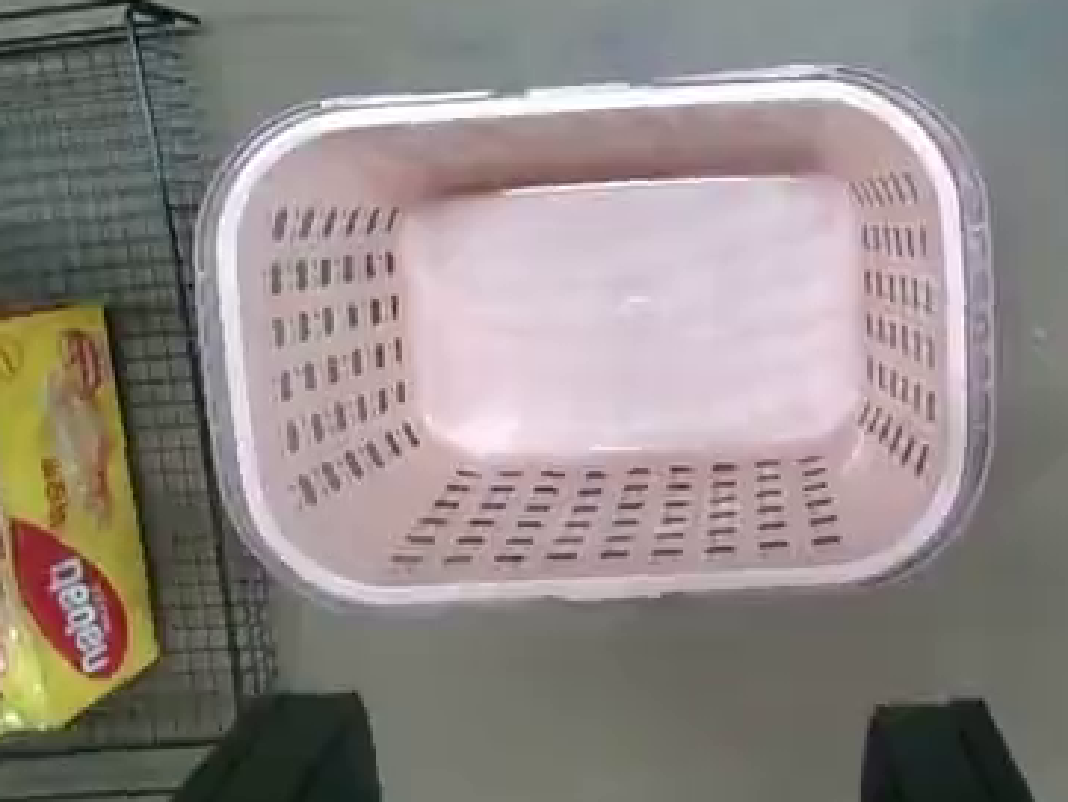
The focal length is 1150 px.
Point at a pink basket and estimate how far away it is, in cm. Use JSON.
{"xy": [593, 338], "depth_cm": 60.2}
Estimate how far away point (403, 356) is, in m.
0.592
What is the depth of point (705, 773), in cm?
63.5
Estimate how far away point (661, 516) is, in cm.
52.3
